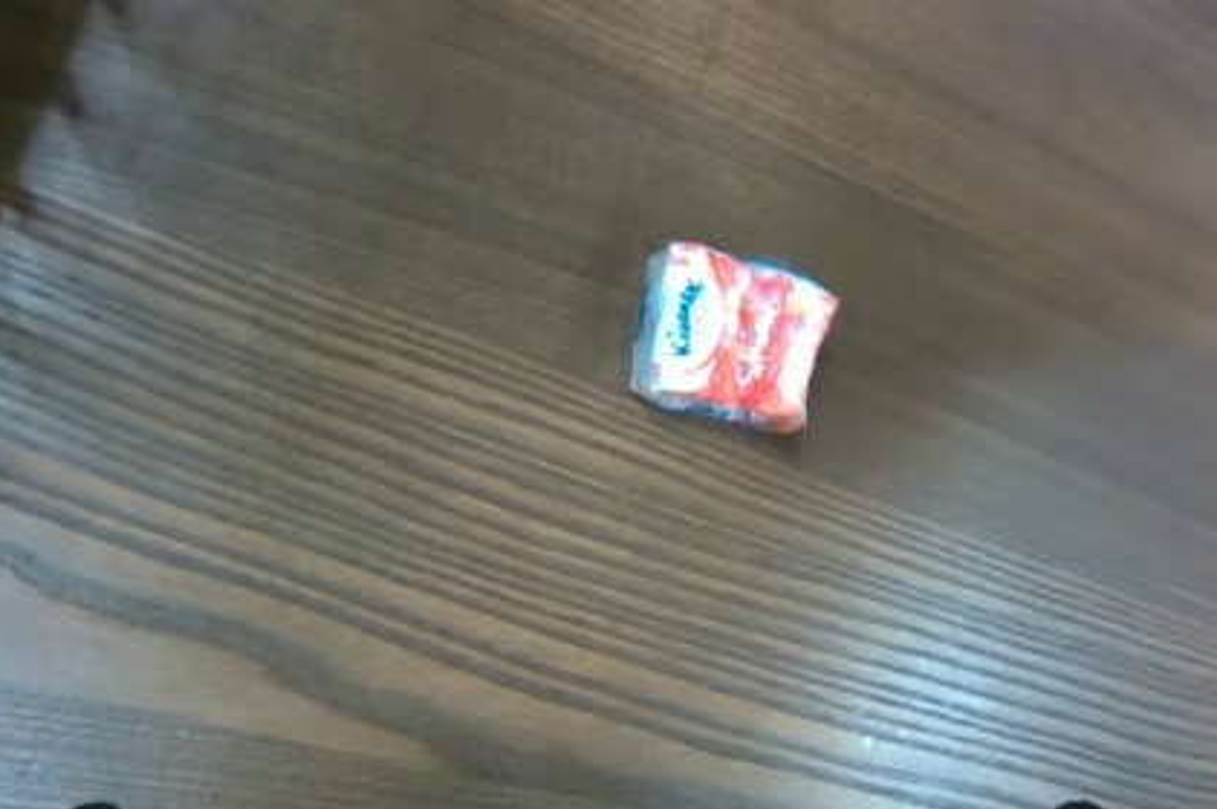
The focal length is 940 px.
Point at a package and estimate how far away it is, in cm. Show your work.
Pixel: (738, 316)
Edges: (642, 315), (814, 363)
Size in pixels = √((814 − 642)² + (363 − 315)²) = 179 px
Physical size ≈ 6.6 cm
Distance = focal length × physical size / size in pixels = 940 × 6.6 / 179 = 34.7 cm
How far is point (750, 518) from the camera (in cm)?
37.0
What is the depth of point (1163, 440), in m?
0.439
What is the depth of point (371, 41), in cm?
32.4
